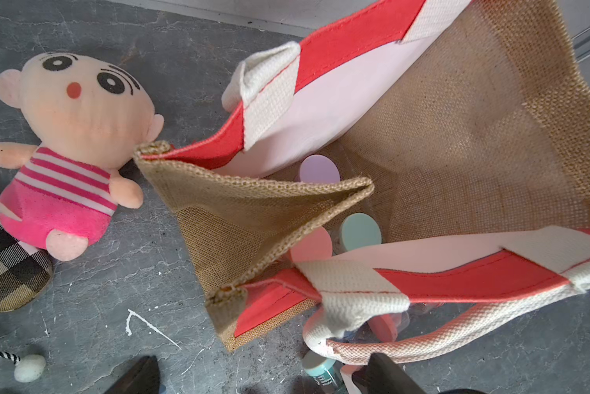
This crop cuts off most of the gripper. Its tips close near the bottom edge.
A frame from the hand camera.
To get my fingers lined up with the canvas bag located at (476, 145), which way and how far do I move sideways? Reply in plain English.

Roughly 6.8 inches right for the canvas bag located at (476, 145).

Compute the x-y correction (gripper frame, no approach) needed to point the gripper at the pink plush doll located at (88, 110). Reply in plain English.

To center the pink plush doll located at (88, 110) on the tool axis, the gripper moves 6.0 inches left and 2.7 inches up.

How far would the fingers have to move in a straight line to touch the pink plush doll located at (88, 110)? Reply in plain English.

Approximately 9.7 inches.

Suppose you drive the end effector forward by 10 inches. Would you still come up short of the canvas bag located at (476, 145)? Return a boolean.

False

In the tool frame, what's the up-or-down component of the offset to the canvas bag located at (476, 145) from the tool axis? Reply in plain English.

Moving 1.8 inches up aligns it.

